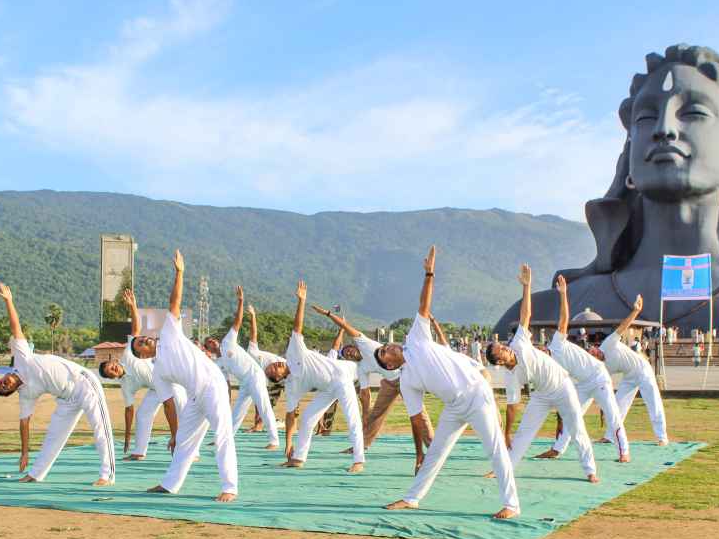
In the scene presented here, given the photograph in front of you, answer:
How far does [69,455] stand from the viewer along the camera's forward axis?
1321 cm

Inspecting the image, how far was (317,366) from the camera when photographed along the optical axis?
12.2m

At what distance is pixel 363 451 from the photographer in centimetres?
1189

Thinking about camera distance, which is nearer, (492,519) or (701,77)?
(492,519)

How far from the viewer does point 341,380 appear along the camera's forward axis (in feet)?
39.9

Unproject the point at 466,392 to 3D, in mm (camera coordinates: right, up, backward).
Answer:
(950, -1092, -8318)

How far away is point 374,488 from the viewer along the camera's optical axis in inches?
397

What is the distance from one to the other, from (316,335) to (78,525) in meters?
65.2

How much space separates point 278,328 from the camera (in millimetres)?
78103

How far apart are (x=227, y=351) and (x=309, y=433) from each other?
273cm

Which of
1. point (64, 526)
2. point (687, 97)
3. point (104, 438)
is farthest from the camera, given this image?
point (687, 97)

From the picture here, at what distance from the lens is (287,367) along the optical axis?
1188 cm

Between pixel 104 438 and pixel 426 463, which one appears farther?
pixel 104 438

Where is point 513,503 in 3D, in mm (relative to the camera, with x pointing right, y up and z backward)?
(1359, -2065, -8250)

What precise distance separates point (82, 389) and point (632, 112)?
126ft

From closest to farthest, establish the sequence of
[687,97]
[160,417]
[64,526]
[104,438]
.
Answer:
[64,526] → [104,438] → [160,417] → [687,97]

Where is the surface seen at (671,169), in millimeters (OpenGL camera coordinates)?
(14140, 4531, -42336)

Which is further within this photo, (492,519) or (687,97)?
(687,97)

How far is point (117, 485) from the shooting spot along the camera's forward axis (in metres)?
10.3

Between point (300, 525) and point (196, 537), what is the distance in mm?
895

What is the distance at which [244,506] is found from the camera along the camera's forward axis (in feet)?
29.1

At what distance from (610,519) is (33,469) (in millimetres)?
6273

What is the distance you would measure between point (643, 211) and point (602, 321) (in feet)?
34.9
